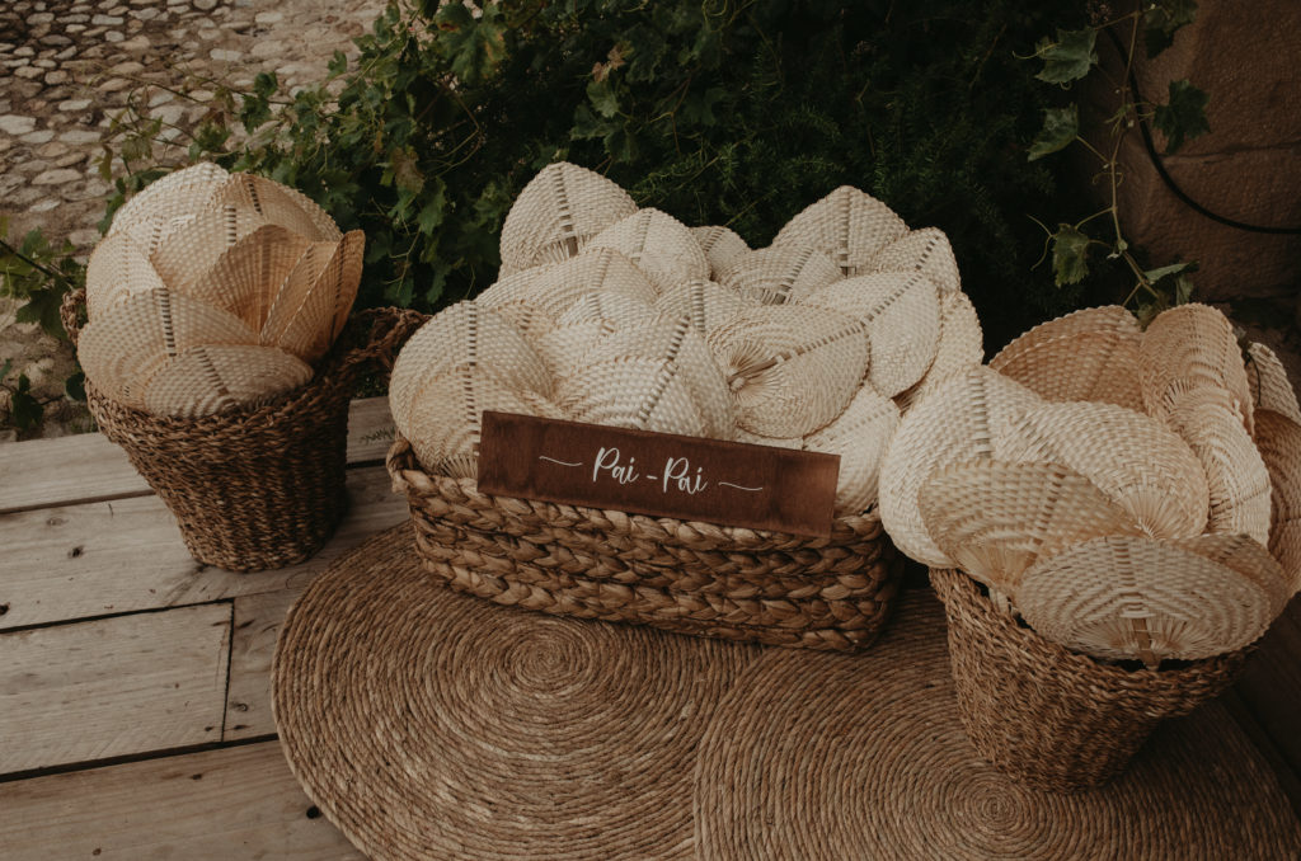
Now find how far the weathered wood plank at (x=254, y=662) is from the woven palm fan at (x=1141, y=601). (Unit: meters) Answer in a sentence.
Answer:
The real-world distance between the woven palm fan at (x=1141, y=601) and the weathered wood plank at (x=254, y=662) is approximately 0.803 meters.
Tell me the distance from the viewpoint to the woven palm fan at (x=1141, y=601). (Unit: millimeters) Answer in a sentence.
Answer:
The woven palm fan at (x=1141, y=601) is at a depth of 902 millimeters.
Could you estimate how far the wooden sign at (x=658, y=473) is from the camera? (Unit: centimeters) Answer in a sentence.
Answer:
From where the picture was taken, the wooden sign at (x=658, y=473) is about 109.2 centimeters away.
